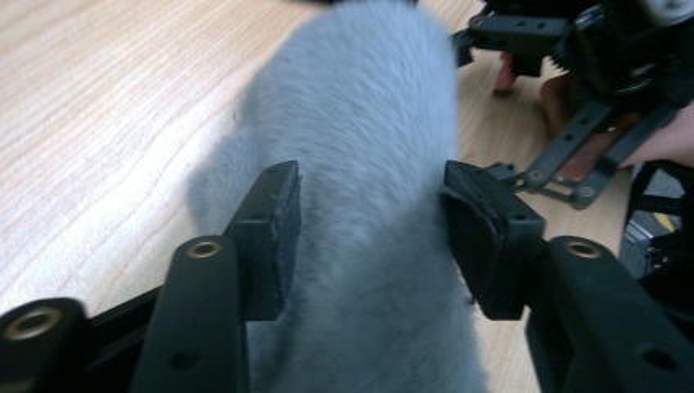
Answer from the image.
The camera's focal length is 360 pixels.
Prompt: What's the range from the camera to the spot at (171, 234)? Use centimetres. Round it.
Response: About 16 cm from the camera.

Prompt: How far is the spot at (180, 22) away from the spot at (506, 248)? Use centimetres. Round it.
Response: Roughly 21 cm in a straight line.

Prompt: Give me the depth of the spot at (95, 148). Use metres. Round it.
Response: Somewhere near 0.16 m.

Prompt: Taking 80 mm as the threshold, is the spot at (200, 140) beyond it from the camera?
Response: yep

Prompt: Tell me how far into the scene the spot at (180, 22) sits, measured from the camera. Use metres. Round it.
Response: 0.20 m.

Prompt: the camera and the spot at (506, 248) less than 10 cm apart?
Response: yep

